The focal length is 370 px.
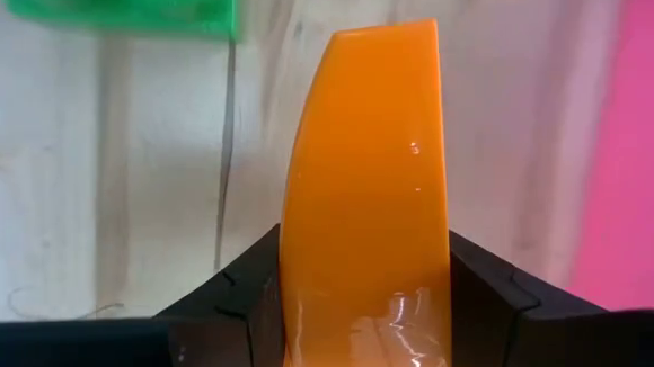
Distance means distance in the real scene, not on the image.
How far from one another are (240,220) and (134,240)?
40 mm

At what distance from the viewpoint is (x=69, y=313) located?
0.14 metres

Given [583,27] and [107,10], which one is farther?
[583,27]

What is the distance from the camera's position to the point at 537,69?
0.14 meters

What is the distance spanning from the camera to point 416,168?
0.08 meters

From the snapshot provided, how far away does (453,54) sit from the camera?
13.7cm

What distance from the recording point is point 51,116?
125 millimetres

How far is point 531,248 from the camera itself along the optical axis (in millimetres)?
155

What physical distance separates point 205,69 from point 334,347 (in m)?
0.10

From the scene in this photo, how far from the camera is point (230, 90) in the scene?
0.13 m

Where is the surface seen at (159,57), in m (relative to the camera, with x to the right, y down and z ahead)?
(-0.058, -0.043, 0.126)

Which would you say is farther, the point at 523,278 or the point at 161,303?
the point at 161,303

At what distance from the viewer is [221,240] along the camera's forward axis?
0.14 m

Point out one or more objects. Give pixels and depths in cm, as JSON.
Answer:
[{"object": "green brick", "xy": [116, 7], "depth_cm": 10.3}, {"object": "orange brick", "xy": [367, 173], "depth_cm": 7.8}]

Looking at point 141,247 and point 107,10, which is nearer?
point 107,10

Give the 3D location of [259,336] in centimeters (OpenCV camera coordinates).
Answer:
(-1.3, 2.8, 6.8)

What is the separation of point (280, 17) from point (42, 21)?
0.255 feet
